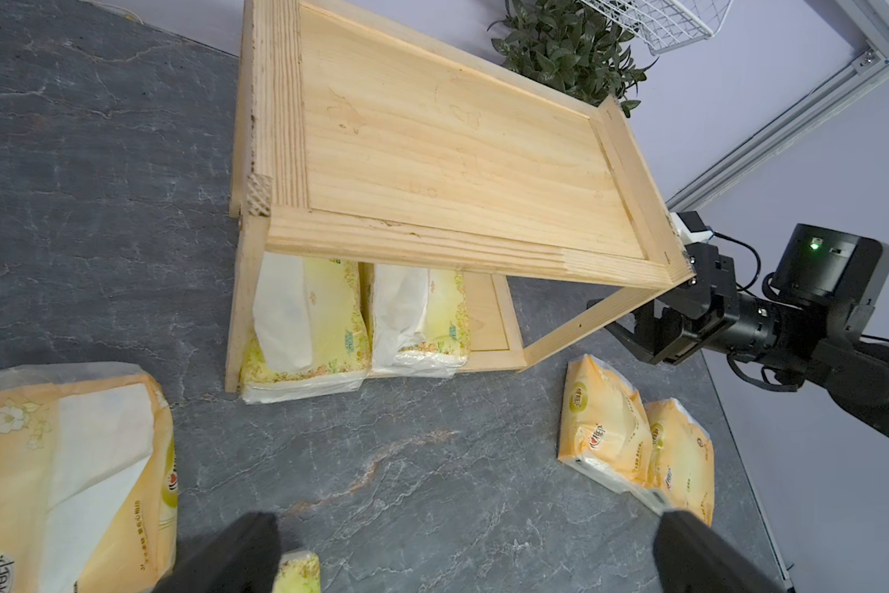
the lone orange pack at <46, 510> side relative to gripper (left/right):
left
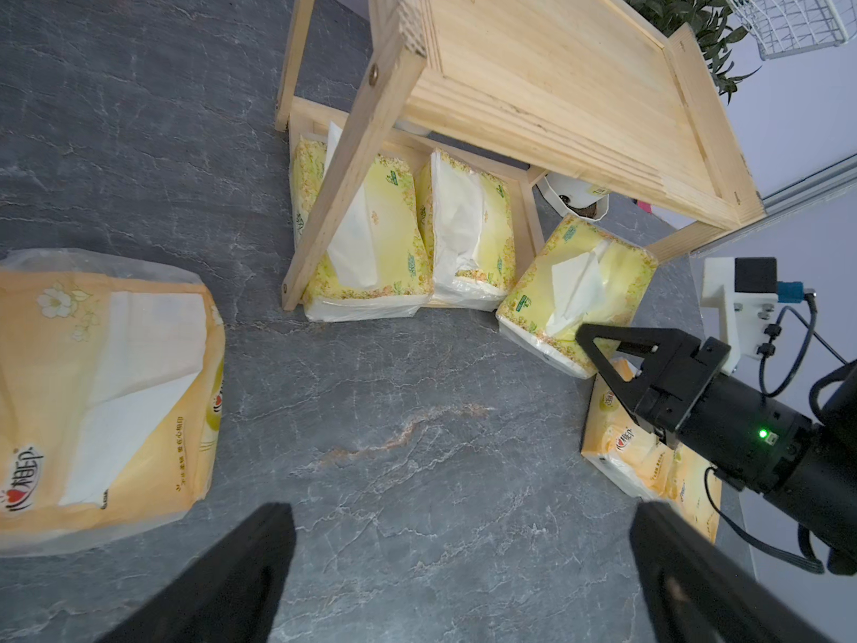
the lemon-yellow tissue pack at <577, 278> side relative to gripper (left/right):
right
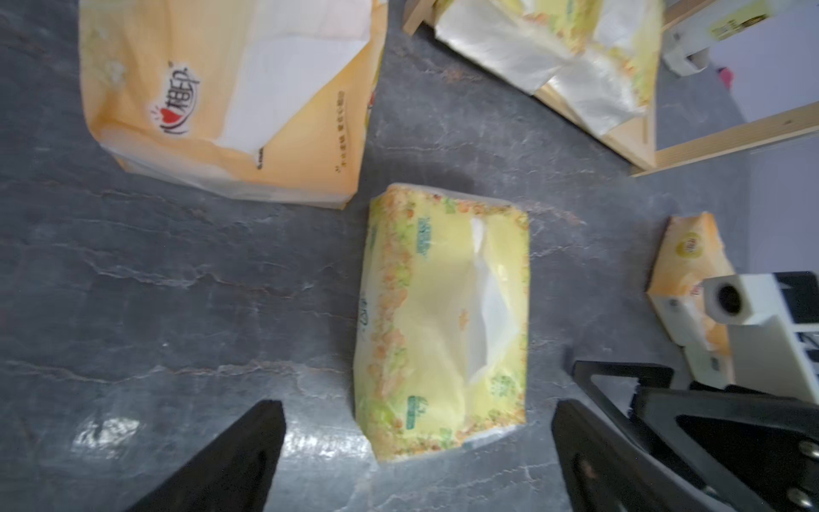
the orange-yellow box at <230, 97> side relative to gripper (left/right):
left
